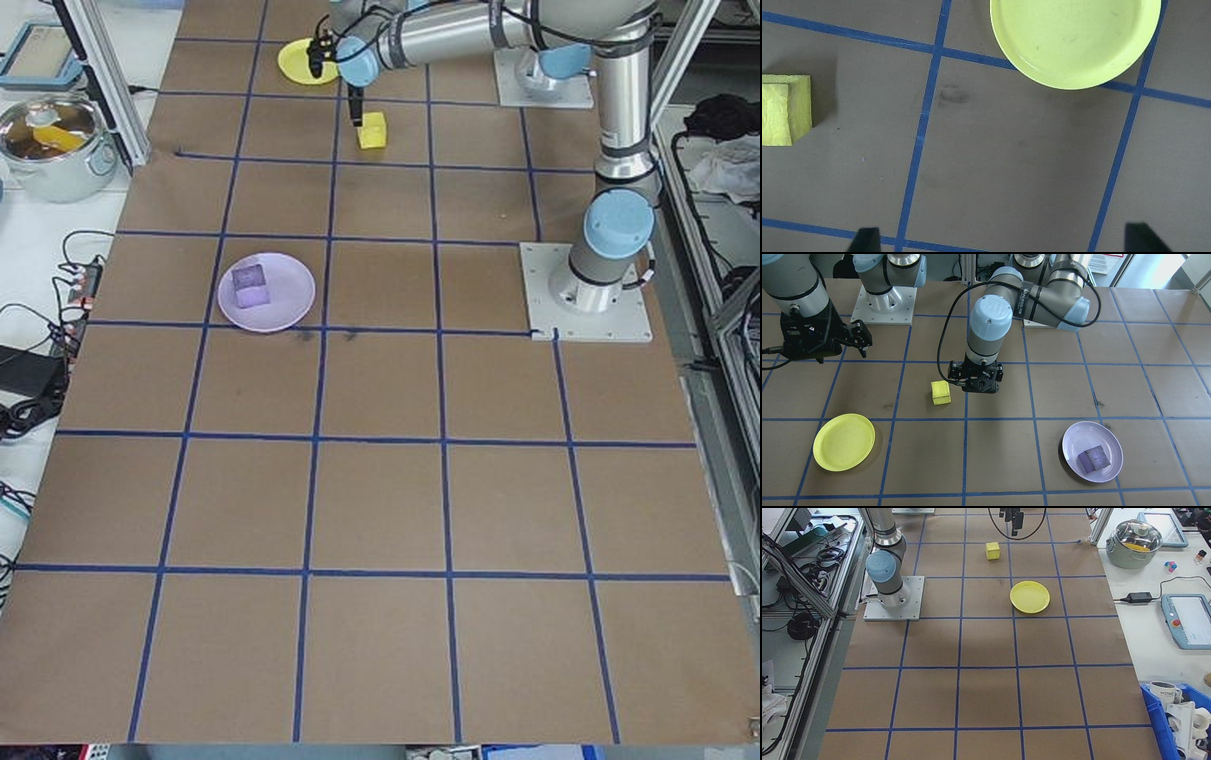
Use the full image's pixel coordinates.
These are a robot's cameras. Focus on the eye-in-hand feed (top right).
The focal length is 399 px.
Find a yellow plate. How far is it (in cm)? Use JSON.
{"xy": [1076, 0], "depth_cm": 43.5}
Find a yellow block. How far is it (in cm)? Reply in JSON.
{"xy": [769, 110], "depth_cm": 38.3}
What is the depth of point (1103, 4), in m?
0.437
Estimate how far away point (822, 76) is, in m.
0.438
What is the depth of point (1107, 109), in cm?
46.7
